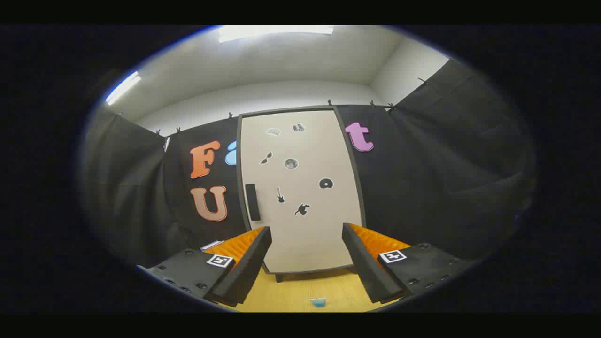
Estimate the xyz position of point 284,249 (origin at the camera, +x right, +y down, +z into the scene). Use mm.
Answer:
(-64, 277, 444)

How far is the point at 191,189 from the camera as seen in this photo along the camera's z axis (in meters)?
0.912

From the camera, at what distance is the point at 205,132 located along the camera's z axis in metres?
1.090

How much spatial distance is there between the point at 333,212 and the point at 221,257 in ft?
1.416

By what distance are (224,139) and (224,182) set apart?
16.25 inches

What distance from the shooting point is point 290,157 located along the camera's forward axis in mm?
506

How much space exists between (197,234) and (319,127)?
109.6 centimetres

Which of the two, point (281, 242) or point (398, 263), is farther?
point (281, 242)

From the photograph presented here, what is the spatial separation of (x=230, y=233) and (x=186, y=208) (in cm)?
42.9

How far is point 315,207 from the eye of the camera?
0.474 meters

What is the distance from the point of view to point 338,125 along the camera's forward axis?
0.549 meters

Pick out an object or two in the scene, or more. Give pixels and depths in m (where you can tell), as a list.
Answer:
- black vertical handle [252,202]: 0.454 m
- tall cream cabinet [300,192]: 0.482 m
- wooden tabletop [300,290]

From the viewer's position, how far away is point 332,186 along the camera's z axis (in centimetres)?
49.0

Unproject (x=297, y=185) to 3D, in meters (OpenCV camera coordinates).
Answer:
(-0.021, 0.037, 0.486)

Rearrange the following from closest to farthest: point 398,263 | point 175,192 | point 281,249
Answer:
point 398,263 → point 281,249 → point 175,192

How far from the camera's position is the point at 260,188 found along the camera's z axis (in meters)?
0.480

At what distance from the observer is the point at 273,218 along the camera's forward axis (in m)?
0.462

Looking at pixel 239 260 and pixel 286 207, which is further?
pixel 286 207
